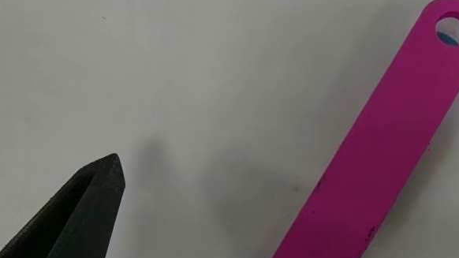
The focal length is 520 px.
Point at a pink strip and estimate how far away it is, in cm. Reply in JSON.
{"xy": [327, 238], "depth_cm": 13.1}
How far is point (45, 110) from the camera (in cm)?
15.3
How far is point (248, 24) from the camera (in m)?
0.152
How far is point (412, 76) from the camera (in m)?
0.135
